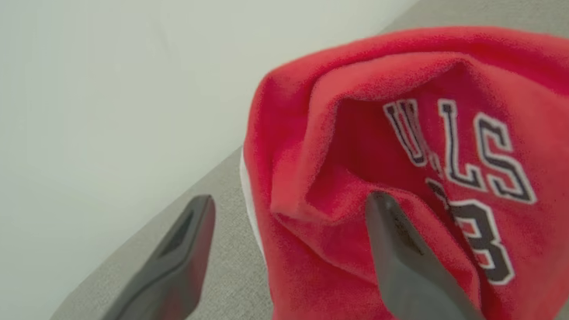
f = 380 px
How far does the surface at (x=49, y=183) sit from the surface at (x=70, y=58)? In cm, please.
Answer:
Around 12.9 cm
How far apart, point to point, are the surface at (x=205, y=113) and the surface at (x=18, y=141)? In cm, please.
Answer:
Around 19.4 cm
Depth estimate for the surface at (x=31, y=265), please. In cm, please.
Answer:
Around 40.2 cm
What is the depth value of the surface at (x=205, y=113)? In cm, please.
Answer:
Around 45.9 cm
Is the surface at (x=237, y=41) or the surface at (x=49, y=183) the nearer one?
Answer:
The surface at (x=49, y=183)
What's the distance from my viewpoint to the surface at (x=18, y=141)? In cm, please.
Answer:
Around 35.6 cm
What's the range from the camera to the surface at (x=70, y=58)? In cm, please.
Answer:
Around 35.8 cm
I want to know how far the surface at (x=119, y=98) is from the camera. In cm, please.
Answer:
Around 39.7 cm
